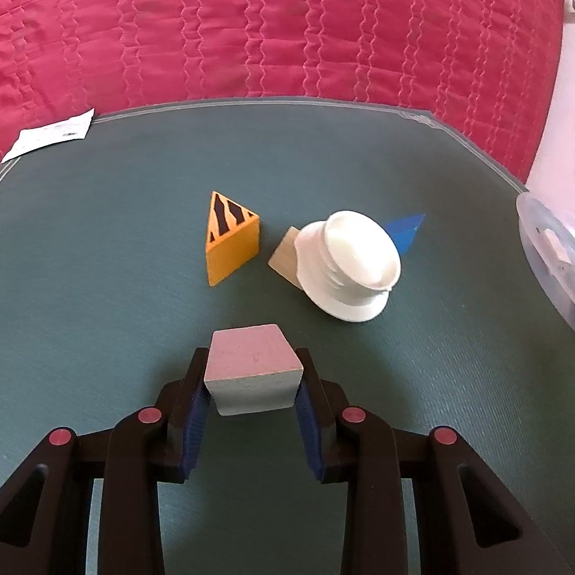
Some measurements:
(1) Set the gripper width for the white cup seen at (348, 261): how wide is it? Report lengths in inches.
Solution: Roughly 2.3 in.
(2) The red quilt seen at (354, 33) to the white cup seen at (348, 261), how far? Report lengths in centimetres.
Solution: It comes to 49.3 cm.
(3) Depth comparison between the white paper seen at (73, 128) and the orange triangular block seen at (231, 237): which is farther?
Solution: The white paper.
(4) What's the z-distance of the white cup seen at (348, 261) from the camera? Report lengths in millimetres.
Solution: It's 148 mm away.
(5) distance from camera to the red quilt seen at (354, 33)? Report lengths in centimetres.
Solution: It's roughly 39.0 cm from the lens.
